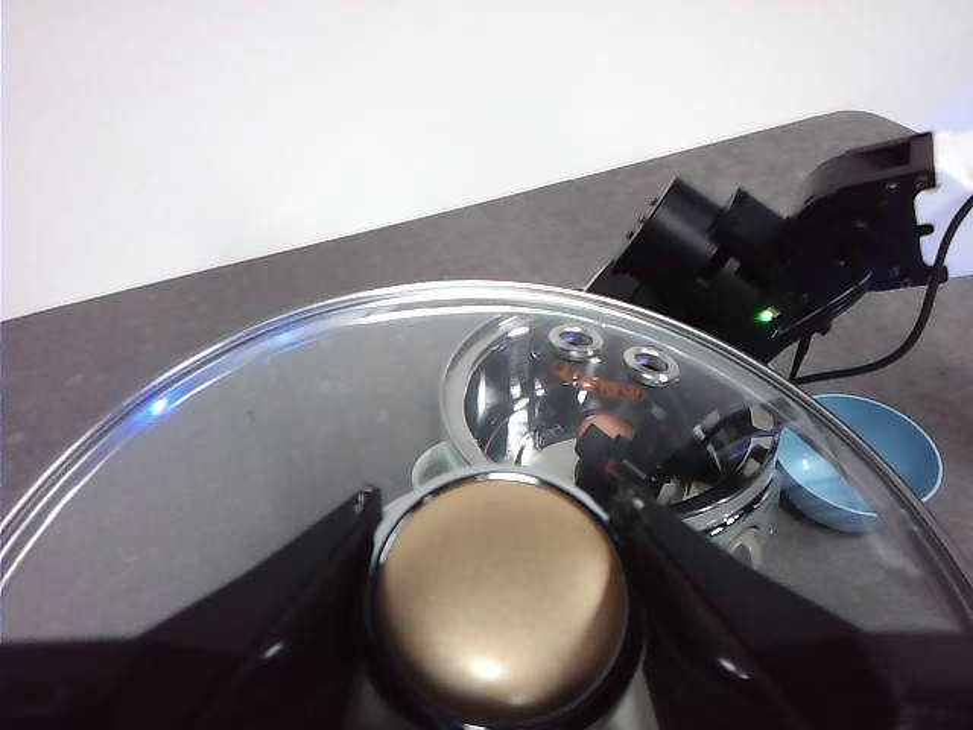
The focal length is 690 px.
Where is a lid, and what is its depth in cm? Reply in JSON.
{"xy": [386, 387], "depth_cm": 19.3}
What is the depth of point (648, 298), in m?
0.378
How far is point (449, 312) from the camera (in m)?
0.197
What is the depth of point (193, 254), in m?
0.859
